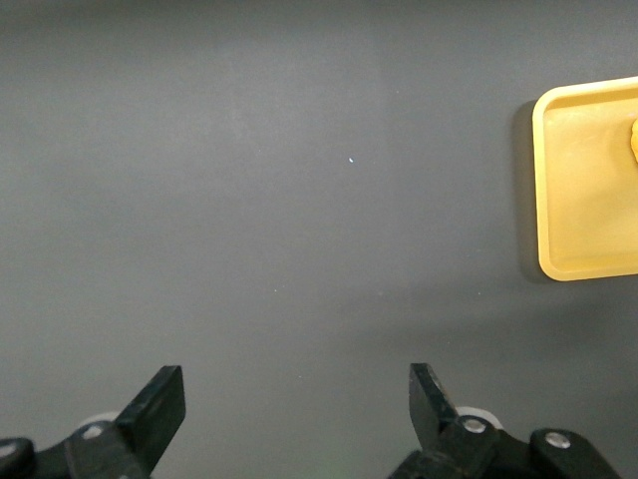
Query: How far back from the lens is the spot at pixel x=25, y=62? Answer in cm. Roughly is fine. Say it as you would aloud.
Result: fifty-six centimetres
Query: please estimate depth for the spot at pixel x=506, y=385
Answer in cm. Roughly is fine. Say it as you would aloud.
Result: sixty-one centimetres
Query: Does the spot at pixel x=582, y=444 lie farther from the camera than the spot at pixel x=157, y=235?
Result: no
